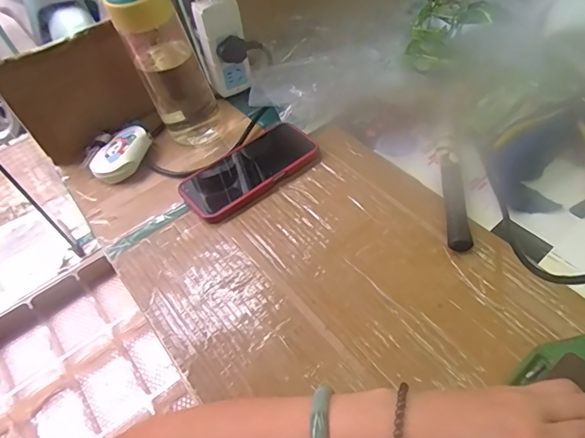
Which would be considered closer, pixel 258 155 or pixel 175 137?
pixel 175 137

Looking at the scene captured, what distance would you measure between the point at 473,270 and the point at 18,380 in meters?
0.698

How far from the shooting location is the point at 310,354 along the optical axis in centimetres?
39.1

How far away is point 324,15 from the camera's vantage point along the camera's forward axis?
66.6 centimetres

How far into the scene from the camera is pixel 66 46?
1.794ft

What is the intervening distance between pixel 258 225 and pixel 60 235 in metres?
1.405

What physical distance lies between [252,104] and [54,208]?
58.79 inches

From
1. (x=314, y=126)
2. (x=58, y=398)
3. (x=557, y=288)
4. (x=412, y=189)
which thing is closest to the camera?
(x=557, y=288)

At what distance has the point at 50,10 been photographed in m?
2.341

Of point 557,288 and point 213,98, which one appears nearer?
point 557,288

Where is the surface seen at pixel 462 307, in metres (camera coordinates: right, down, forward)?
(0.159, 0.082, 0.394)

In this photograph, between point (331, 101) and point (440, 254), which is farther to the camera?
point (331, 101)

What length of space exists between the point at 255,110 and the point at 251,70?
6.2 cm

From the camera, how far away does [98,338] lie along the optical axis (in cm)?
76.9

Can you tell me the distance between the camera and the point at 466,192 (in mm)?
469

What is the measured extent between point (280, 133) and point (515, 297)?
0.465 m

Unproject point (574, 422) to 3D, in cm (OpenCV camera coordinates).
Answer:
(16.0, 11.6, 23.6)

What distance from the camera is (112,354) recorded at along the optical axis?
0.759m

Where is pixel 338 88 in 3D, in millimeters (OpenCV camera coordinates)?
(65, -181, 601)

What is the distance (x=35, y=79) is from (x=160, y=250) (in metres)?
0.256

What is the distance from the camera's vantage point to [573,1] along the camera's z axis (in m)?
0.517

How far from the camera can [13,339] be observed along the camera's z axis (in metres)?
0.810

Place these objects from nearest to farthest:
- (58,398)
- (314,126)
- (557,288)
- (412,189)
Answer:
(557,288)
(412,189)
(314,126)
(58,398)
